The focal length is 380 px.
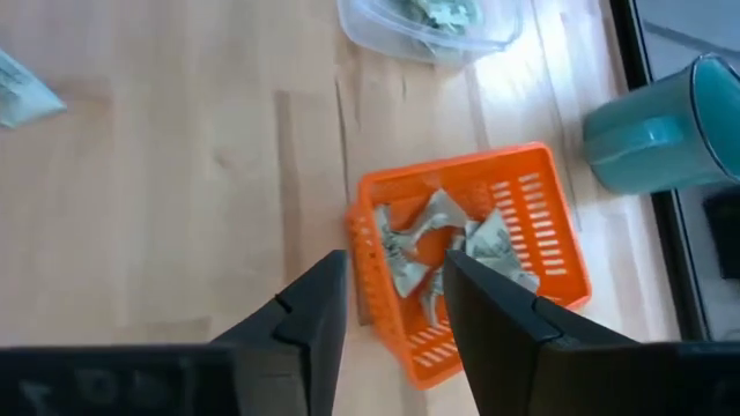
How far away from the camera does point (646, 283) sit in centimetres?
37.7

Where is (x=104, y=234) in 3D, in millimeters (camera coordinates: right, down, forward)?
(-134, 14, 190)

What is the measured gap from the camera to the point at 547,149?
0.259 m

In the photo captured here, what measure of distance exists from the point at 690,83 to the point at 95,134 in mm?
409

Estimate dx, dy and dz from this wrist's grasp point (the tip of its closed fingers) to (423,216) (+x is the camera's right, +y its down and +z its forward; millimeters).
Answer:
(29, -11, 155)

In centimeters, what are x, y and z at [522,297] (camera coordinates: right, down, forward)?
(3.2, 1.9, 7.7)

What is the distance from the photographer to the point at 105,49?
204 mm

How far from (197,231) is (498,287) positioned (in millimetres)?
176

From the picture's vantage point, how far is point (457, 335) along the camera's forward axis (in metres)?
0.097

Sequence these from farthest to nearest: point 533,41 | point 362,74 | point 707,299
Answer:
point 707,299
point 533,41
point 362,74

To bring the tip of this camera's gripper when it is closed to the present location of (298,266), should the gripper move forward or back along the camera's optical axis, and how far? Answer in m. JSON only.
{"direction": "forward", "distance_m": 0.120}

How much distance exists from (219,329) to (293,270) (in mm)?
51

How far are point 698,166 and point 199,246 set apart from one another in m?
0.373

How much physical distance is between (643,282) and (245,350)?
0.450 m

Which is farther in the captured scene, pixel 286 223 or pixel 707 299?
pixel 707 299

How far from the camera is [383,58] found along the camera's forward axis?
0.284m

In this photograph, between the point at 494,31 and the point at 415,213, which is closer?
the point at 415,213

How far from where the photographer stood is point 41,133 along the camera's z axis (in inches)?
7.29

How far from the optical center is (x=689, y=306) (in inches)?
15.08

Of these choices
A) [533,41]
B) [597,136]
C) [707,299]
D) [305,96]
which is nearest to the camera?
[305,96]

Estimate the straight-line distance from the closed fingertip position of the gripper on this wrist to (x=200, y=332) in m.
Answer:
0.144

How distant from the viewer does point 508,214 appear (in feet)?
0.944

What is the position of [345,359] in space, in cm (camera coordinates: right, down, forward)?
(-1.4, 9.5, 23.2)

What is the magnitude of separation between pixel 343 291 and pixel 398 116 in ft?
0.699

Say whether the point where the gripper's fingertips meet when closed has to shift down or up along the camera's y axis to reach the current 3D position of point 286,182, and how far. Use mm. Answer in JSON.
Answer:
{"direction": "up", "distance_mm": 34}

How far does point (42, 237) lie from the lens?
0.586 feet
